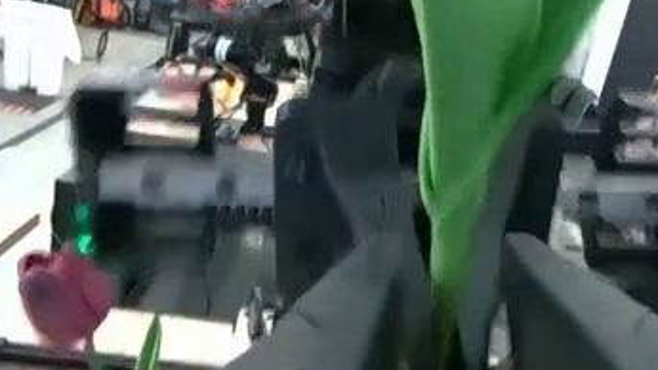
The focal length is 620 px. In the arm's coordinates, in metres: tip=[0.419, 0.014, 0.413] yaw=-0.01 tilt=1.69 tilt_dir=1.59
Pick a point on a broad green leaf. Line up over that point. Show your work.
Broad green leaf: pixel (468, 37)
Where the gripper would land: (452, 296)
Offset right in the image ≈ -0.009 m, after correcting for the viewing angle (in raw pixels, the point is right of the landing spot)
Offset up in the image ≈ -0.019 m, after correcting for the viewing angle (in raw pixels, the point is above the landing spot)
Image right, in the arm's axes = (cos(yaw), sin(yaw)) = (cos(-0.01), sin(-0.01)) = (1.000, -0.010)
Image up, in the arm's axes = (-sin(yaw), cos(yaw)) = (0.010, 1.000)
Move = offset right * image right + offset up * image up = -0.009 * (1.000, -0.010) + (-0.019) * (0.010, 1.000) = (-0.009, -0.019) m
Target = tip + move = (0.419, 0.014) + (-0.009, -0.019) = (0.410, -0.005) m
Distance to move = sqrt((-0.009)^2 + (-0.019)^2) = 0.021 m
Lined up to begin with (within 0.02 m)? 0.021 >= 0.02, so no
